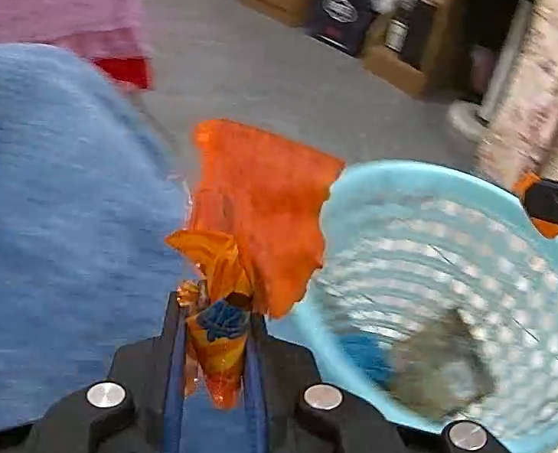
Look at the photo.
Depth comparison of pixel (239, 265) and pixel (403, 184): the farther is pixel (403, 184).
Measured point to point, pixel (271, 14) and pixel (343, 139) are 3.5 ft apart.
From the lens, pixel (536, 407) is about 1.1 ft away.
